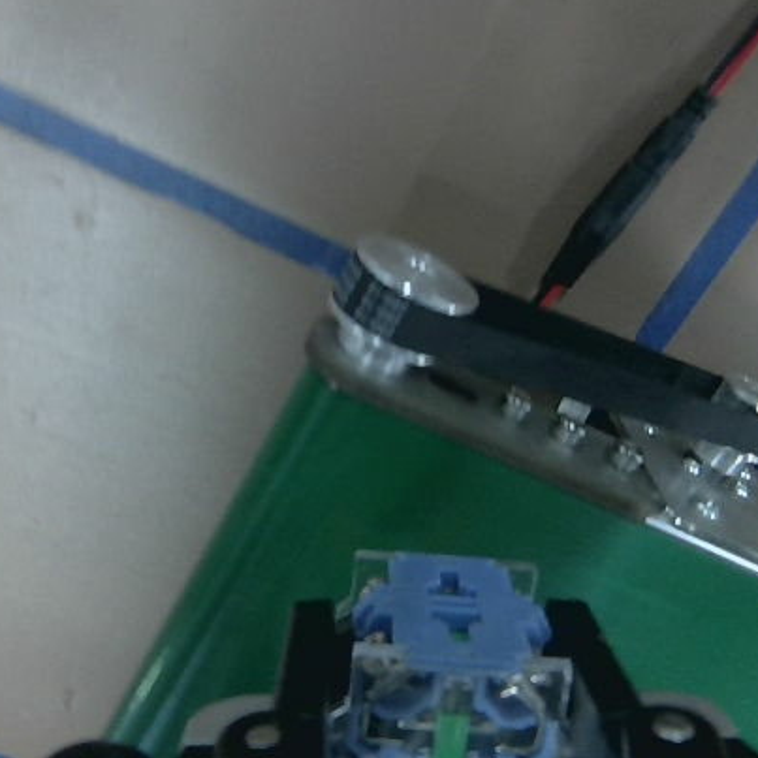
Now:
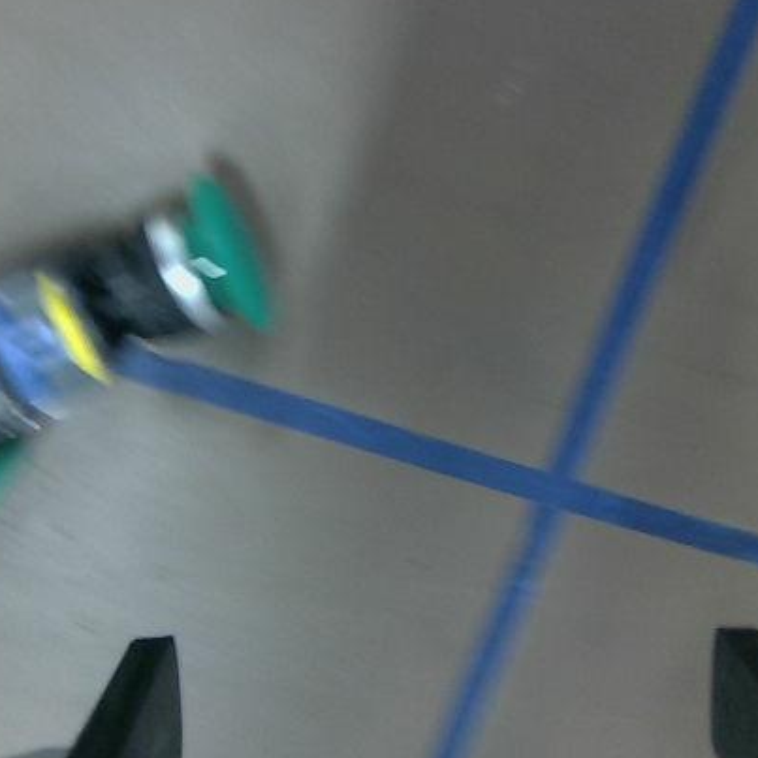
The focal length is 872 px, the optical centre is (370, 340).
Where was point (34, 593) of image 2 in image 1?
out of view
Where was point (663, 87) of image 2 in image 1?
out of view
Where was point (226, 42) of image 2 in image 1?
out of view
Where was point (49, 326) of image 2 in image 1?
out of view
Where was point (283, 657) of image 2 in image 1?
out of view
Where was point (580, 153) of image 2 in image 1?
out of view
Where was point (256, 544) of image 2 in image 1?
out of view
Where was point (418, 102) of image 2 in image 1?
out of view
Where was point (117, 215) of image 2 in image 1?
out of view
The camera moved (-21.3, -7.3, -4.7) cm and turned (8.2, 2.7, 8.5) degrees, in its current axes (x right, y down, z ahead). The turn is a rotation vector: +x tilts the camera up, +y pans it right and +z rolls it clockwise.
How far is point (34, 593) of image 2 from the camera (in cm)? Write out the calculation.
Match in image 1: out of view, so can't triangulate
Depth: about 25.3 cm
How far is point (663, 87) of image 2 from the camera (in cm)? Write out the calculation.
Match in image 1: out of view, so can't triangulate
Depth: about 23.0 cm
